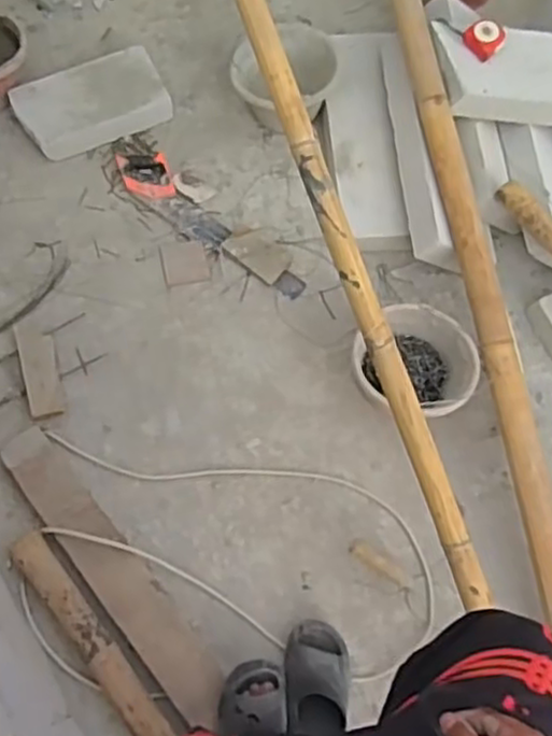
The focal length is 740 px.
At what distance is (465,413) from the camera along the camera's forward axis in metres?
1.574

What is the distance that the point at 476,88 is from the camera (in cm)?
159.3

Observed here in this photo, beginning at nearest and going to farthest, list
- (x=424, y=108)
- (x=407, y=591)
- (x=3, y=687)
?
(x=3, y=687) < (x=407, y=591) < (x=424, y=108)

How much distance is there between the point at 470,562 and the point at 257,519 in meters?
0.458

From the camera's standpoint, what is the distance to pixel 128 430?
4.992 ft

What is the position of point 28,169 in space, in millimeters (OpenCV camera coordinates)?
(-571, -458, 1668)

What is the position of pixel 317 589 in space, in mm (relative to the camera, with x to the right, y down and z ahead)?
(78, 423, 1452)

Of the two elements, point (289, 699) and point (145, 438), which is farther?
point (145, 438)

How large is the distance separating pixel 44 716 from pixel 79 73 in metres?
1.333

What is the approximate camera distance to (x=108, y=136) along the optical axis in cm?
169.7

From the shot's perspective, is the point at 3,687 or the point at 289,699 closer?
the point at 3,687

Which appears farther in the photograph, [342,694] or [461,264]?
[461,264]

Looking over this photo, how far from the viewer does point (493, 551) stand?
4.838ft

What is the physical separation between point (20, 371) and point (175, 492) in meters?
0.407

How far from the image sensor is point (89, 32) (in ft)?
6.115

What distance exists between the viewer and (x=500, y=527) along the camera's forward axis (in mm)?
1502

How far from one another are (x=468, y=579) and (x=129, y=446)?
0.701 meters

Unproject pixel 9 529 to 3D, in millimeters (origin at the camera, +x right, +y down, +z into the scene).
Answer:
(-516, 312, 1421)

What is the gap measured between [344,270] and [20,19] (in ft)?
4.217

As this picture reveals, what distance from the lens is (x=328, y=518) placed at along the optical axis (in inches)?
59.26

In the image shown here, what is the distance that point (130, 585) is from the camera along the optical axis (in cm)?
136.8

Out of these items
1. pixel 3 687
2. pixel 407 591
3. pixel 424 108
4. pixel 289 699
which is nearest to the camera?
pixel 3 687

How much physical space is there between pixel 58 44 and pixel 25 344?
855 mm
